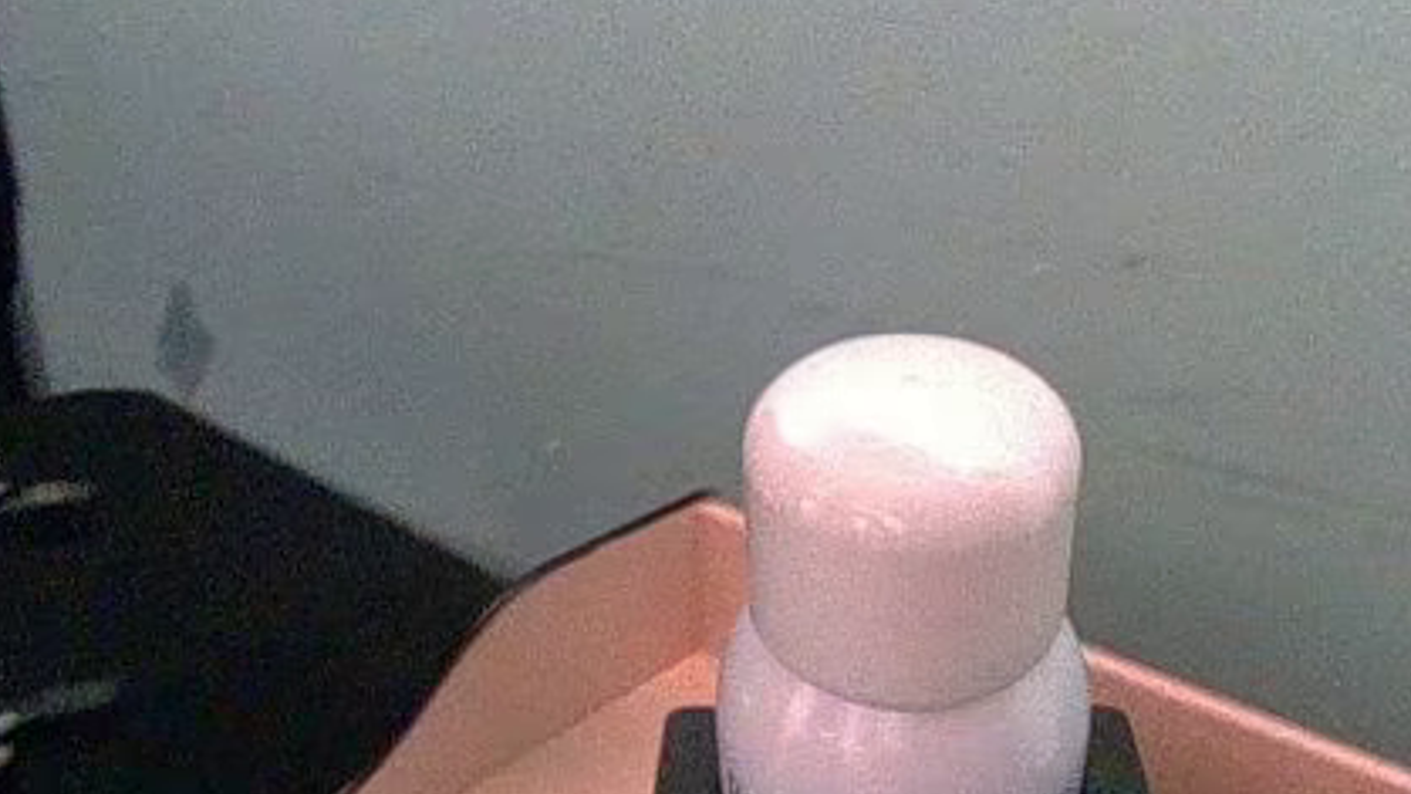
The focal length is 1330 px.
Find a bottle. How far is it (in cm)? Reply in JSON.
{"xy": [899, 687], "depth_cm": 12.4}
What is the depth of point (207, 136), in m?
0.752
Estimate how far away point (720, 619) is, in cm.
43.4
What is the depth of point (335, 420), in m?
0.733
